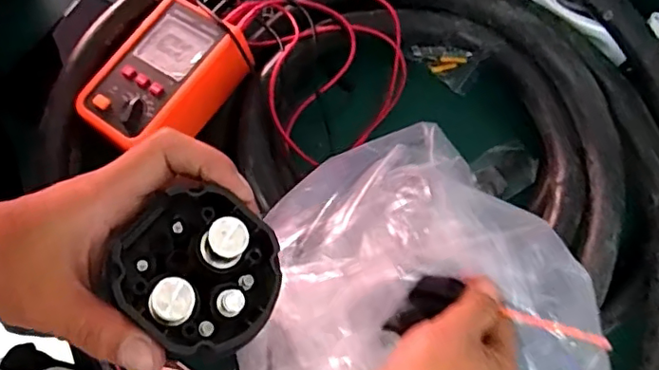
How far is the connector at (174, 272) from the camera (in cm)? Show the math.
Edges: (132, 215), (262, 329)
Physical size ≈ 7.5 cm
Apparent size = sqrt((262 - 132)^2 + (329 - 215)^2) = 173 px
Focal length ≈ 570 px
Distance from the camera = focal length * physical size / apparent size = 570 * 7.5 / 173 = 24.7 cm
